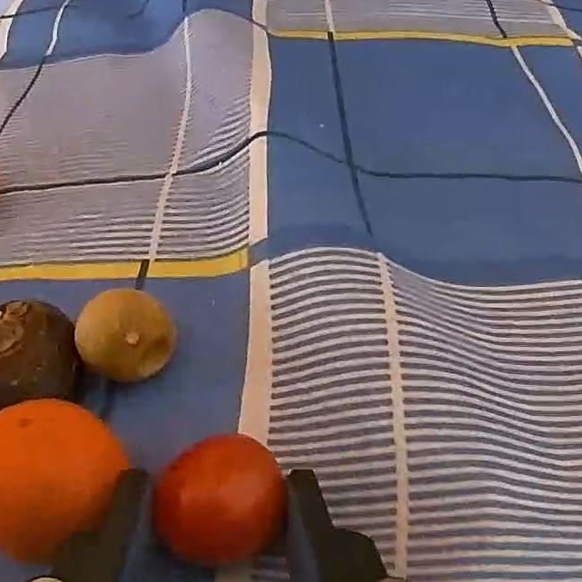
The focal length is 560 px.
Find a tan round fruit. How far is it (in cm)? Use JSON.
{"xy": [121, 331], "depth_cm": 14.2}
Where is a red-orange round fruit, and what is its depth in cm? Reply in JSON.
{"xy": [221, 496], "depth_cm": 10.7}
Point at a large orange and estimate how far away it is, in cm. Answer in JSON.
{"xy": [40, 471], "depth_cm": 10.9}
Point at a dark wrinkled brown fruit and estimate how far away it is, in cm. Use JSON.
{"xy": [20, 352], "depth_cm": 14.2}
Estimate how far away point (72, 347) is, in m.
0.147
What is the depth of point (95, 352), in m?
0.142
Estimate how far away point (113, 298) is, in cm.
14.5
